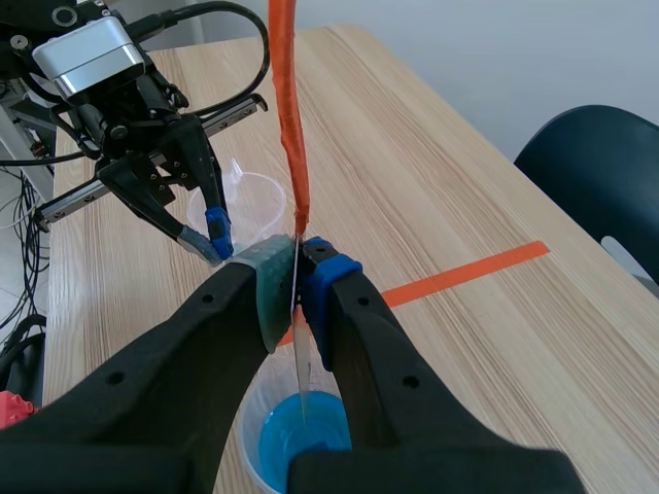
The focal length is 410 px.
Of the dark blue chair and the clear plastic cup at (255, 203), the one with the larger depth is the dark blue chair.
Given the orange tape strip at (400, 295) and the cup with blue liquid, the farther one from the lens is the orange tape strip.
